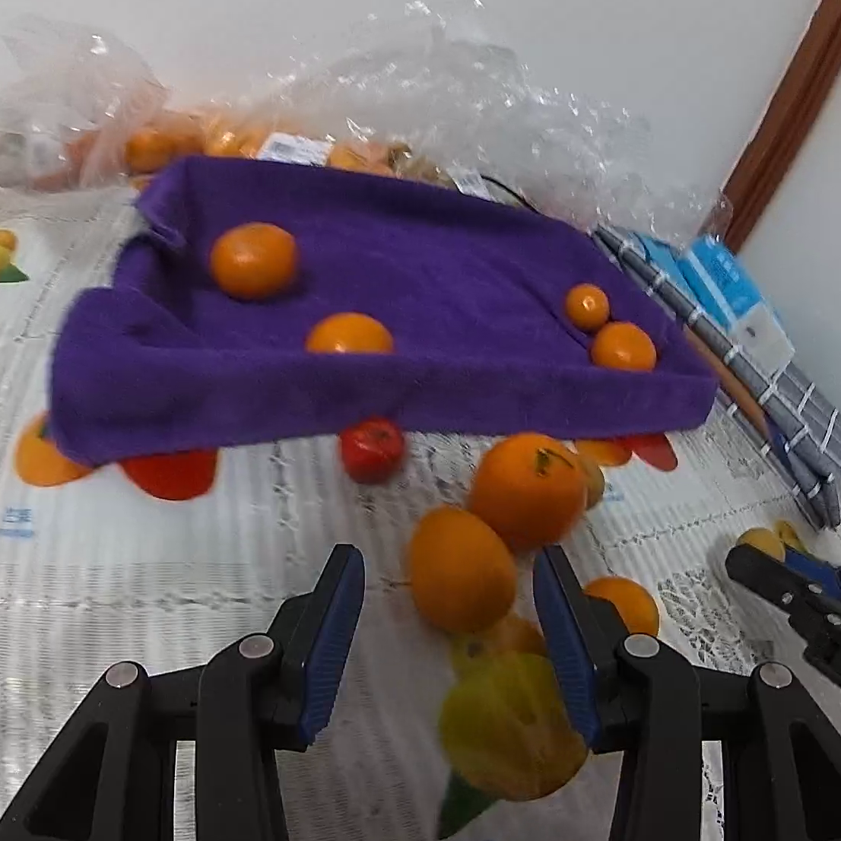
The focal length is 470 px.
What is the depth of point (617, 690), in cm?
7.1
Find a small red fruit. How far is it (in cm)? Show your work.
Position in the image: (372, 449)
Endpoints: (339, 452), (407, 452)
Size in the image = 407 - 339 = 68 px
Actual size ≈ 2.3 cm
Distance from the camera = focal length × actual size / size in the image = 470 × 2.3 / 68 = 15.9 cm
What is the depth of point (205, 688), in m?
0.06
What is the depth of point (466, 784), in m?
0.10
